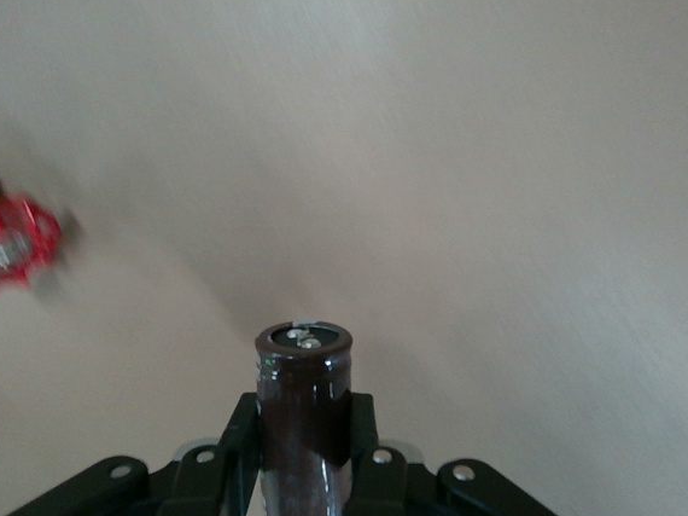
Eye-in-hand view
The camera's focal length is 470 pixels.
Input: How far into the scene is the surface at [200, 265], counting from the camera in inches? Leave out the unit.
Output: 9.0
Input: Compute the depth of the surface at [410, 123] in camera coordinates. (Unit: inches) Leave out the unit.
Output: 8.0
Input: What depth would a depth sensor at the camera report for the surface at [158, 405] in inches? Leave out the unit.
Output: 9.8
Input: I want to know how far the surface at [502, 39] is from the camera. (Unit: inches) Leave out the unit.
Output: 7.5
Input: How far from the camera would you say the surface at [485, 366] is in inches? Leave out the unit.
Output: 8.7
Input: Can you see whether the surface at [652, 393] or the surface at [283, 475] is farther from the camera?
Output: surface at [652, 393]
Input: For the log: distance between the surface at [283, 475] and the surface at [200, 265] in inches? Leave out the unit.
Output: 4.7
